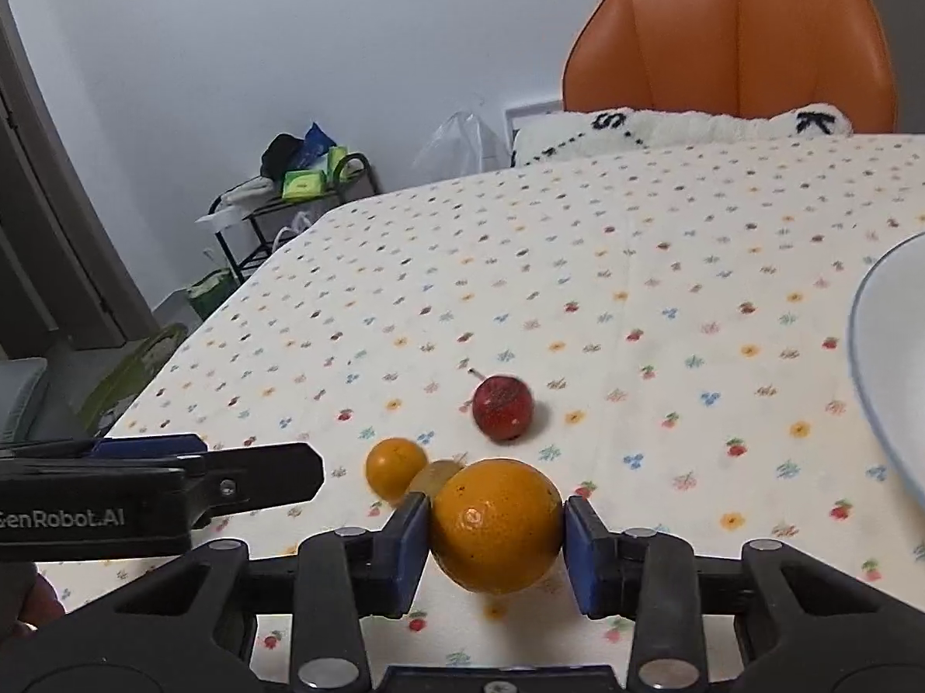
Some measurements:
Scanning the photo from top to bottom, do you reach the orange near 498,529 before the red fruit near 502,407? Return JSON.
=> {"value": "no"}
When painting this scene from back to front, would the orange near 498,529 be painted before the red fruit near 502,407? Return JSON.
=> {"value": "no"}
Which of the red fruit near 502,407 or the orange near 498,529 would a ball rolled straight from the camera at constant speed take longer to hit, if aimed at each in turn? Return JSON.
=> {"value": "the red fruit"}
